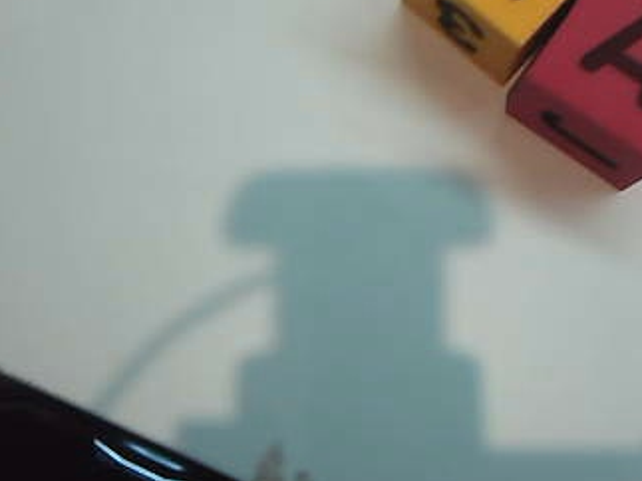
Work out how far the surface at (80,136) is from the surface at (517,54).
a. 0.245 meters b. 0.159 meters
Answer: b.
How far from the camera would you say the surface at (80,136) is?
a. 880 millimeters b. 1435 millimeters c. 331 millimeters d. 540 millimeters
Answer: c.
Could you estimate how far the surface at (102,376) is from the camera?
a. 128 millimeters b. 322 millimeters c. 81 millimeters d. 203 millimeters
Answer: b.
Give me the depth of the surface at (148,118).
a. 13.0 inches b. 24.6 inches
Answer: a.
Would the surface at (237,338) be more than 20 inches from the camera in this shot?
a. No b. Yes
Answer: a.
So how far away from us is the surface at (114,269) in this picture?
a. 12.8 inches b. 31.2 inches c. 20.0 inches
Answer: a.
